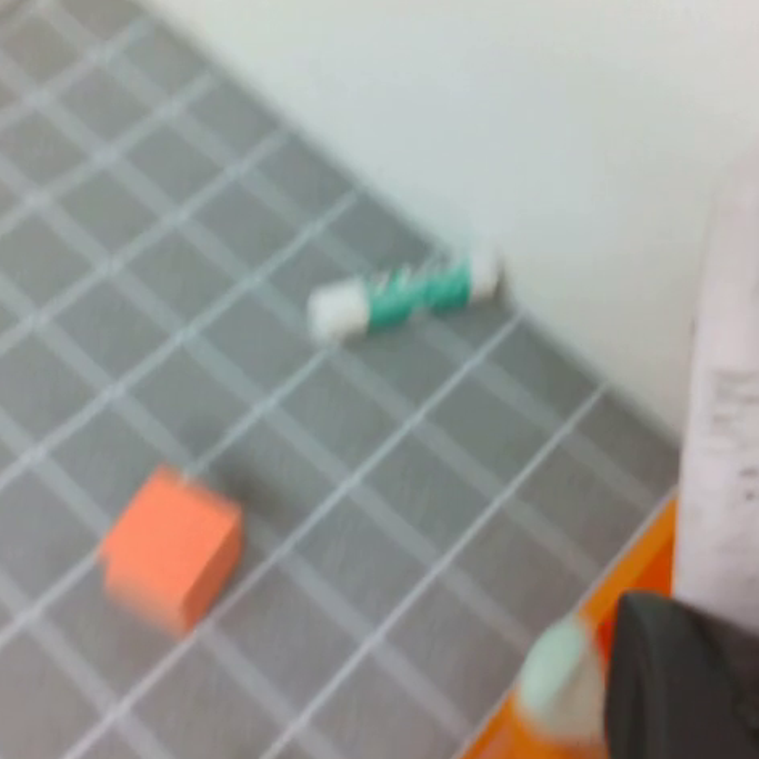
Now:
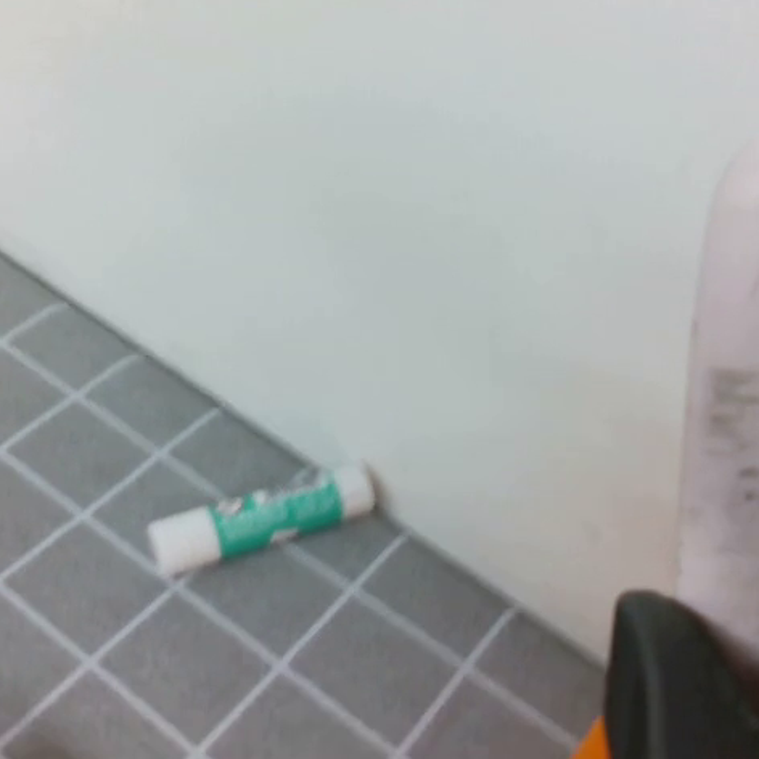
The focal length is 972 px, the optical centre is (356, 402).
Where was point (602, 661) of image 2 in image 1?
[675, 434]
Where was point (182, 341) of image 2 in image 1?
[339, 130]
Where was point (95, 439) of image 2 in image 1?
[256, 211]
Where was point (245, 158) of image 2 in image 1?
out of view
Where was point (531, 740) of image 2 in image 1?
[611, 490]
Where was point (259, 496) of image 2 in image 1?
[404, 274]
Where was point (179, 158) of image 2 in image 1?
out of view
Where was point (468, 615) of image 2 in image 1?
[568, 388]
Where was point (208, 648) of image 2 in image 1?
[358, 400]
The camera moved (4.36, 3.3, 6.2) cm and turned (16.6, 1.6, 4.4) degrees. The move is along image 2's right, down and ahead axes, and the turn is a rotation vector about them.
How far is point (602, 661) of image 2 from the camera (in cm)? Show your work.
In image 1: (675, 434)
Lens distortion: small
With the camera's turn undone = (675, 434) rotated by (-16.6, -1.6, -4.4) degrees = (673, 700)
Shift in x = 673 - 602 = 71 px
Pixels from centre = 673 - 356 = 317 px
Depth = (focal length * move right - pixels from centre * move ahead) / shift = (972 * 4.36 - 317 * 6.2) / 71 = (4237.92 - 1965.4) / 71 = 2272.52 / 71 = 32.0 cm
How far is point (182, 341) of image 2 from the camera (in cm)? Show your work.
In image 1: (339, 130)
Lens distortion: small
With the camera's turn undone = (339, 130) rotated by (-16.6, -1.6, -4.4) degrees = (303, 421)
Shift in x = 303 - 182 = 121 px
Pixels from centre = 303 - 356 = -53 px
Depth = (focal length * move right - pixels from centre * move ahead) / shift = (972 * 4.36 - (-53) * 6.2) / 121 = (4237.92 - (-328.6)) / 121 = 4566.52 / 121 = 37.7 cm
